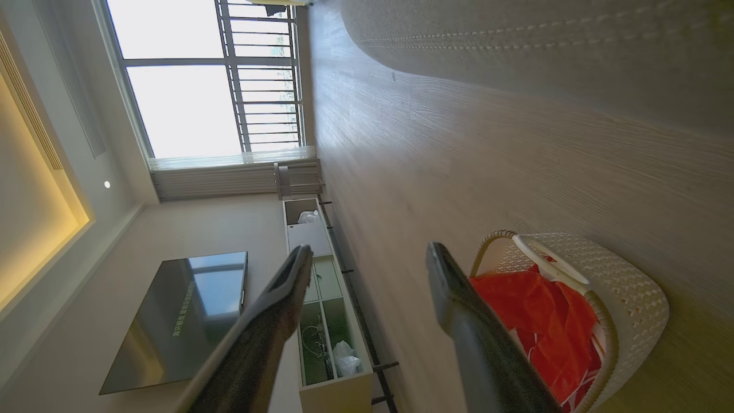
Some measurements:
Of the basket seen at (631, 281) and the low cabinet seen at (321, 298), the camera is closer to the basket.
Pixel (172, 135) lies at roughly 3.38 meters from the camera.
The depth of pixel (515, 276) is 0.46 meters.
